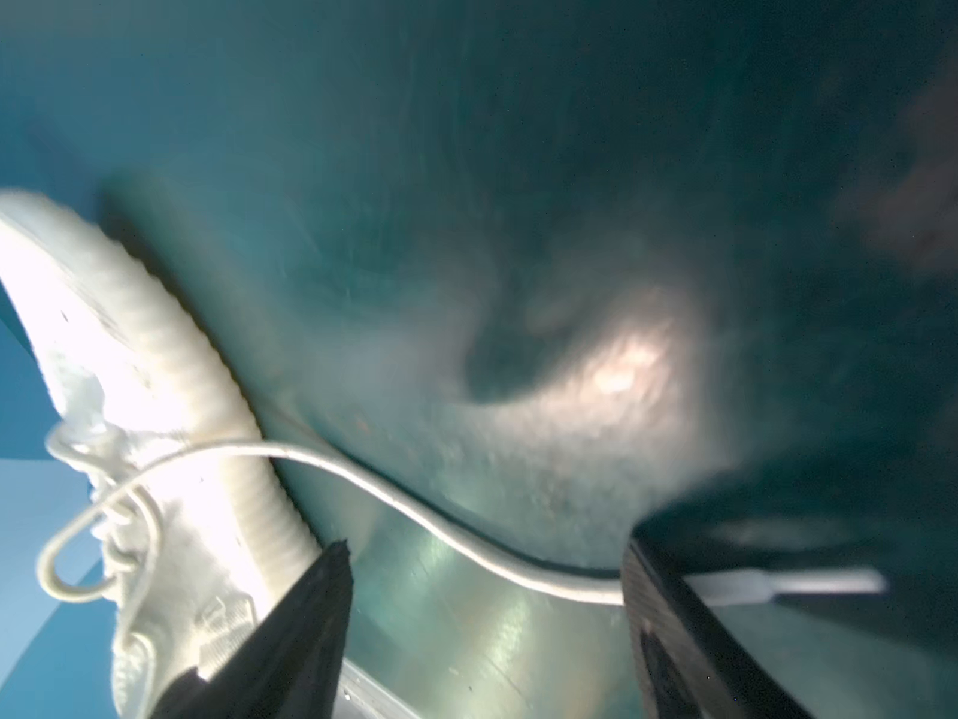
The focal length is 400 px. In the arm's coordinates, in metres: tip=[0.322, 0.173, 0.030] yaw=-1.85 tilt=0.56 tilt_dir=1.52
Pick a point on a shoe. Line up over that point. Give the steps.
Shoe: at (146, 395)
Spot straight below the gripper: (512, 495)
Gap right in the image ≈ -0.143 m
Gap up in the image ≈ -0.011 m (as if seen from straight overhead; perspective puts the point's pixel above the landing spot)
Image right, in the arm's axes = (cos(yaw), sin(yaw)) = (cos(-1.85), sin(-1.85)) = (-0.276, -0.961)
Image up, in the arm's axes = (-sin(yaw), cos(yaw)) = (0.961, -0.276)
Move = gap right × image right + gap up × image up = -0.143 × (-0.276, -0.961) + (-0.011) × (0.961, -0.276) = (0.029, 0.140) m
New position = tip + move = (0.322, 0.173) + (0.029, 0.140) = (0.351, 0.313) m
Distance to move = √(0.029² + 0.140²) = 0.143 m
Lined up already (within 0.02 m)? 0.143 ≥ 0.02, so no
